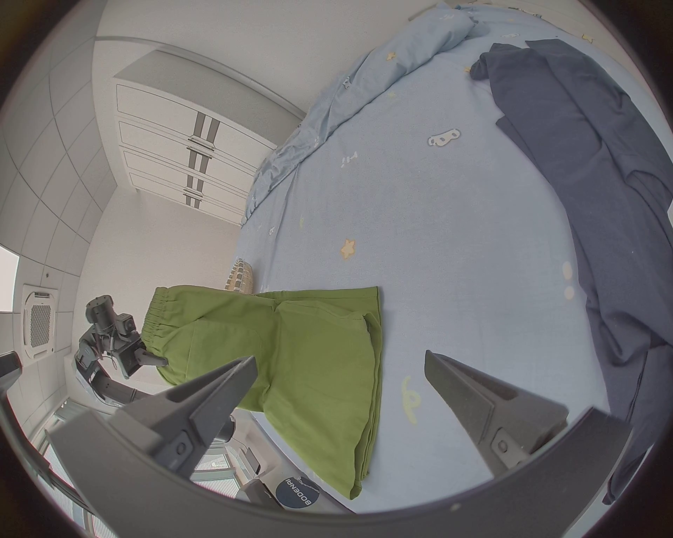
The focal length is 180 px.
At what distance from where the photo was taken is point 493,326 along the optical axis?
0.129 m

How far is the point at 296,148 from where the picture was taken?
25.49 inches

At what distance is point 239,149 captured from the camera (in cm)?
117.2

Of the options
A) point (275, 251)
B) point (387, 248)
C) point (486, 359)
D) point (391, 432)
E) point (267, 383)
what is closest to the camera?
point (486, 359)

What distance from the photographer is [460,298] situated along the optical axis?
0.523 ft

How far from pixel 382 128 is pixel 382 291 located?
0.357m

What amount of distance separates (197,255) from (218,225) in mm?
614

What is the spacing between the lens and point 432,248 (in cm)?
19.7

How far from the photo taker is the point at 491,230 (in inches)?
5.86

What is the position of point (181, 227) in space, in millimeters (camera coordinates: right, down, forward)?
(-2210, -609, 2080)

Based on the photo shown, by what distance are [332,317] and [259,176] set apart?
3.221 feet

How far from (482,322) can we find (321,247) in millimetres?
303

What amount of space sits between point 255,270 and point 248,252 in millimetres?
253

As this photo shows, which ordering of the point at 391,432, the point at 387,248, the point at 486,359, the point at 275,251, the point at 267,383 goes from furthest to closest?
the point at 275,251
the point at 267,383
the point at 387,248
the point at 391,432
the point at 486,359

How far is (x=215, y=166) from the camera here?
1.322 metres

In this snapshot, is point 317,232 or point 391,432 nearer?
point 391,432

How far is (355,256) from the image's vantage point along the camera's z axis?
29.0 centimetres

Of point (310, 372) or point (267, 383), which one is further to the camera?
point (267, 383)

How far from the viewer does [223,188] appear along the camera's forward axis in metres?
1.618

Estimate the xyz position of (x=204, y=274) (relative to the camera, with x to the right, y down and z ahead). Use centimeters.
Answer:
(-213.1, 7.5, 255.1)

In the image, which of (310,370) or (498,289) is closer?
(498,289)

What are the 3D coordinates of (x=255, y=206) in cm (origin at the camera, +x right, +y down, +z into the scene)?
(-50.4, -39.2, 104.3)

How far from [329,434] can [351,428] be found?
43 millimetres
